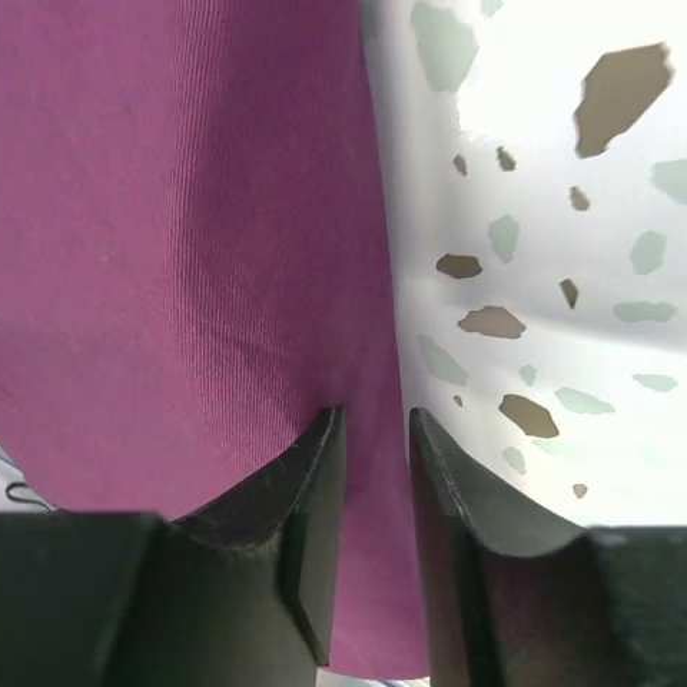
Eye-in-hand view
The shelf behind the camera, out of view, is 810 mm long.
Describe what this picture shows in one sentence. The dark jaws of a gripper are at the edge of a purple piece of fabric lying on a white surface with a pattern of brown and pale green speckles.
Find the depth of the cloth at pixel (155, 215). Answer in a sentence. The z-distance from the camera to the cloth at pixel (155, 215) is 12.4cm.
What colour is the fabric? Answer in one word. Purple
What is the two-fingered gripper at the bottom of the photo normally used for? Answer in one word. Grasping
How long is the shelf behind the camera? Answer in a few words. 810 mm
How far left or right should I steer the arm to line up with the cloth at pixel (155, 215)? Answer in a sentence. The left/right displacement of the cloth at pixel (155, 215) relative to the tool tip is 4.9cm to the left.
